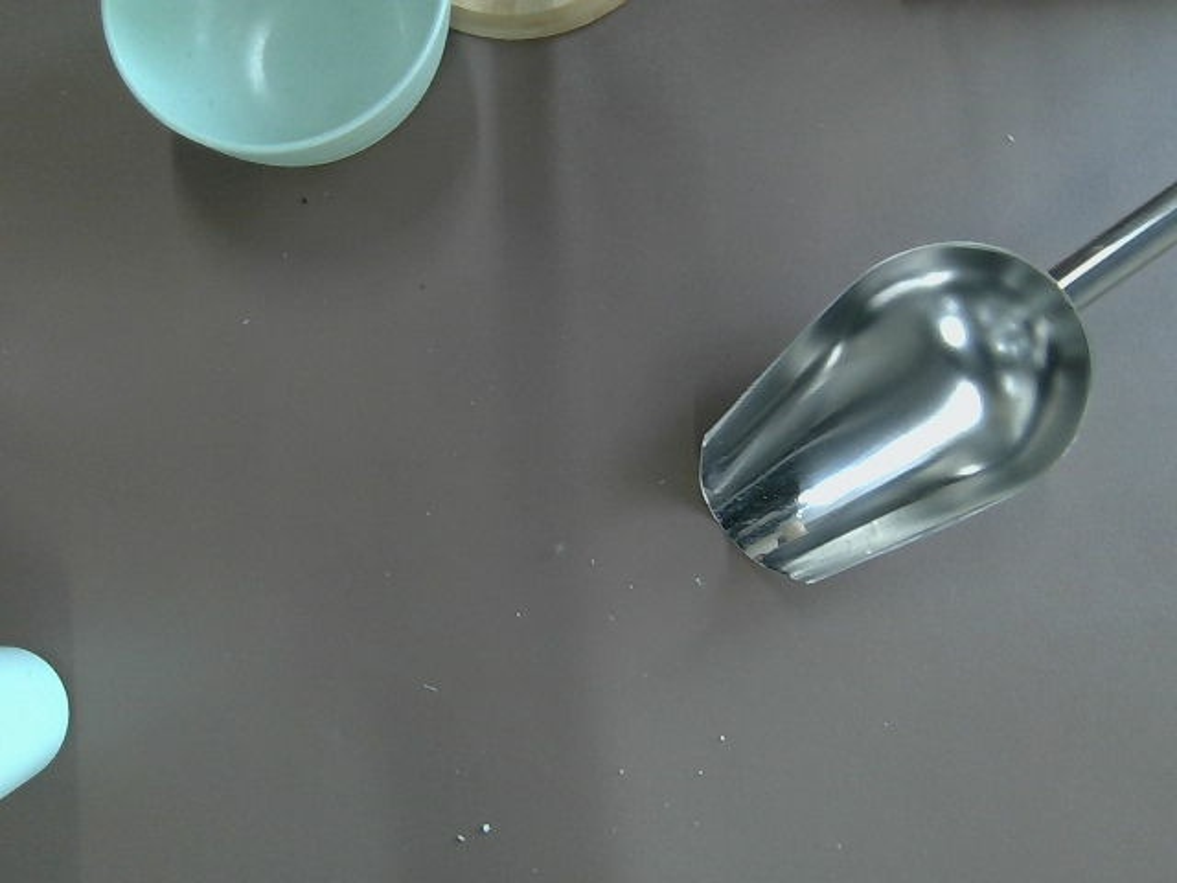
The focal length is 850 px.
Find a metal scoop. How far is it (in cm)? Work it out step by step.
Pixel: (902, 414)
Edge pixels: (901, 254), (1010, 495)
Size in pixels = sqrt((1010 - 901)^2 + (495 - 254)^2) = 265 px
Actual size ≈ 9.7 cm
Distance = focal length * actual size / size in pixels = 850 * 9.7 / 265 = 31.1 cm
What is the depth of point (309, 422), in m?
0.362
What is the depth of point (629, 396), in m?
0.354
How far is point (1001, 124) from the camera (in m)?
0.354
